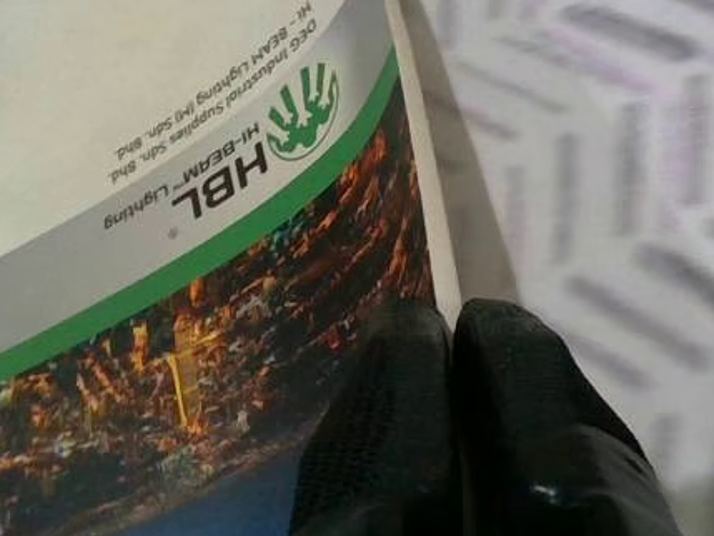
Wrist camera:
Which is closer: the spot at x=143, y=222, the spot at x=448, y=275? spot at x=448, y=275
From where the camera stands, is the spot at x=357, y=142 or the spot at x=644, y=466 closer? spot at x=644, y=466
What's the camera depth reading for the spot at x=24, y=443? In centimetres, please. 15
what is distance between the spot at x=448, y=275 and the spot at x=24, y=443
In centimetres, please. 10
